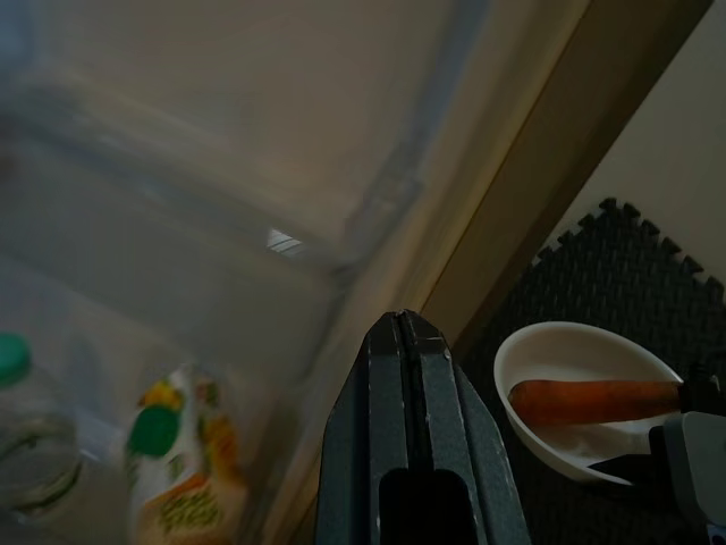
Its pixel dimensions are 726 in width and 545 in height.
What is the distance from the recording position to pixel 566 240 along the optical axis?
0.67 m

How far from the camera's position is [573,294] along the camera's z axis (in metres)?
0.64

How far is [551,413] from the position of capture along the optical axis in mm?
367

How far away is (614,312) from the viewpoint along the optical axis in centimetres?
62.9

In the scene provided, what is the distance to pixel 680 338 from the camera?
60.3 centimetres

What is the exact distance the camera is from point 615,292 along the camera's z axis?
636 millimetres

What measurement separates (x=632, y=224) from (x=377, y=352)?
69.0 centimetres

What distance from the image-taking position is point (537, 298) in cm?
65.2

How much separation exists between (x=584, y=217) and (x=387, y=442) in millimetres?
698

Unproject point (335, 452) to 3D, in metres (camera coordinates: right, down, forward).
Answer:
(-0.004, 0.028, 0.072)

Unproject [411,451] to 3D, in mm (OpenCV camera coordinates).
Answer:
(8, 26, 69)

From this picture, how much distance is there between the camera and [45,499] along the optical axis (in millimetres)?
285

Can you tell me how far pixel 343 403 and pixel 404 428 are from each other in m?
0.01

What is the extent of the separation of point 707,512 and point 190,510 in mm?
262

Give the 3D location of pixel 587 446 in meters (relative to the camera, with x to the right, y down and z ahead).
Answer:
(0.186, 0.136, 0.361)

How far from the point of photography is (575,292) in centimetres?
64.4

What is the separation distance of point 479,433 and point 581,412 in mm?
341
